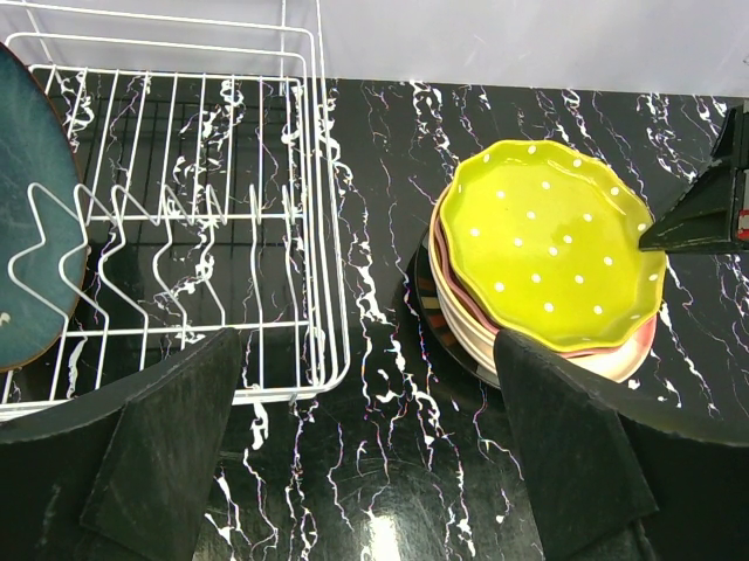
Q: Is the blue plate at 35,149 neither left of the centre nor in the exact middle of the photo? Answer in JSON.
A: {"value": "no"}
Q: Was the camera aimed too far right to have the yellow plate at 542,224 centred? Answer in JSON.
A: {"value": "no"}
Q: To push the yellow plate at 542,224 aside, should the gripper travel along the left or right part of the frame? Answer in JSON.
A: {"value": "right"}
